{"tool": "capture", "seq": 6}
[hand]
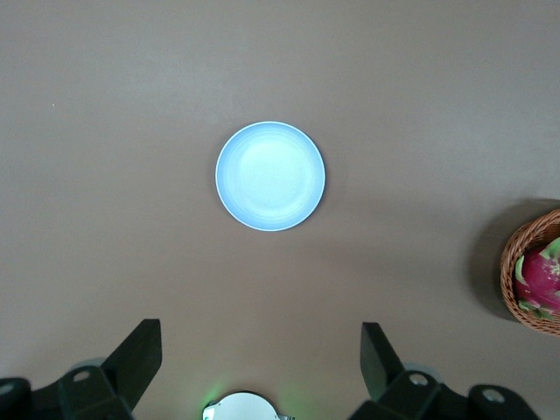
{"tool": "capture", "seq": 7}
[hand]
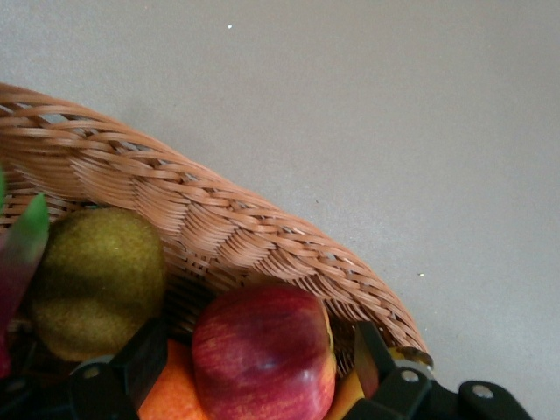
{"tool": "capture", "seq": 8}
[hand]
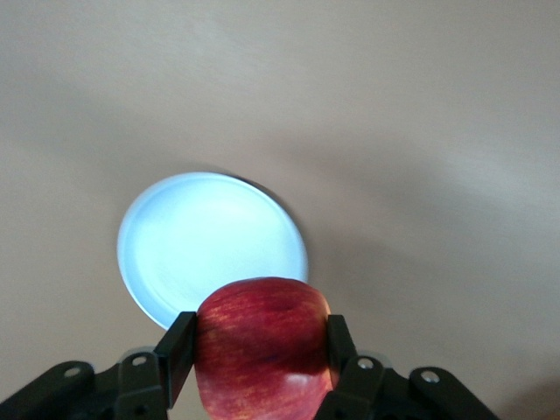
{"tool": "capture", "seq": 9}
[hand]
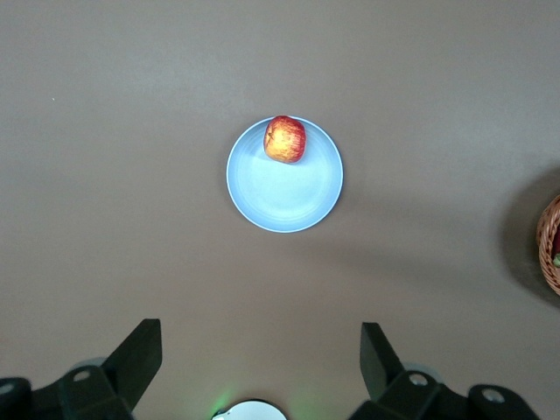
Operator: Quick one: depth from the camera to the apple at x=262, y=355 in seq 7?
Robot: 13.6cm.
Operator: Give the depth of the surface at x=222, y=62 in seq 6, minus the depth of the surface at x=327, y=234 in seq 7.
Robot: 38.2cm.
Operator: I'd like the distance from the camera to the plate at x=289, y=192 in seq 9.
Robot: 61.1cm.
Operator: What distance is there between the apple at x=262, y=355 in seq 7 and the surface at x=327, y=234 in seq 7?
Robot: 10.9cm.
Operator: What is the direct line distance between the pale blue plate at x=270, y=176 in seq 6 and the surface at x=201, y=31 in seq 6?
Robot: 28.5cm.
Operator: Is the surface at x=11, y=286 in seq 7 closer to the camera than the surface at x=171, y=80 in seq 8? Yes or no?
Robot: Yes.
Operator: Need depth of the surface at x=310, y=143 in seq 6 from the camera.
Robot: 61.0cm.
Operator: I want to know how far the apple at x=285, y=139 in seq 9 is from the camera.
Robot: 53.2cm.
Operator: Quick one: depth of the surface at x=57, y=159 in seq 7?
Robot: 13.8cm.
